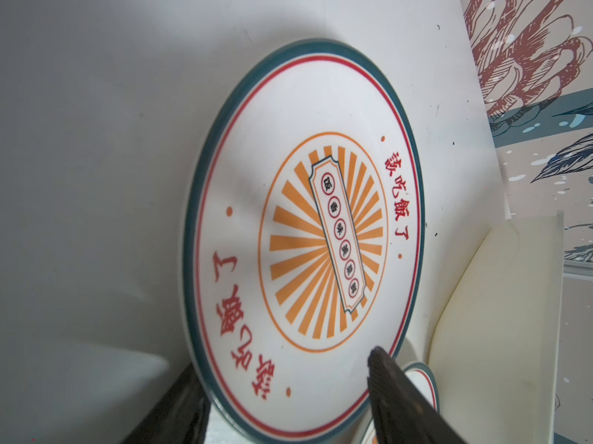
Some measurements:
what depth is pixel (265, 231) at
Round it. Reply in plain English.
Answer:
The distance from the camera to pixel (265, 231) is 10 cm.
How far is pixel (265, 231) away from pixel (116, 338)? Round it. Reply in plain English.
Answer:
Pixel (265, 231) and pixel (116, 338) sit about 6 cm from each other.
Relative to the camera, is pixel (101, 104) nearer than pixel (459, 325)? Yes or no?
Answer:
Yes
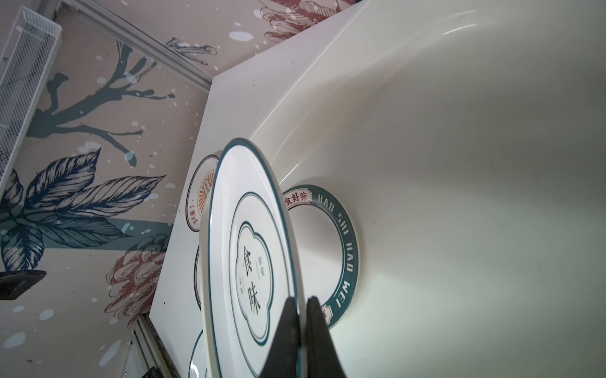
what depth is pixel (553, 28) at
Round it. Reply in plain English.
Answer:
The distance from the camera to pixel (553, 28) is 17 cm.
How far is pixel (553, 28) away from pixel (283, 221)? Round it. Reply in plain English.
Answer:
Pixel (553, 28) and pixel (283, 221) sit about 26 cm from each other.
Relative to the camera, is pixel (283, 221) nearer than pixel (214, 266)? Yes or no?
Answer:
Yes
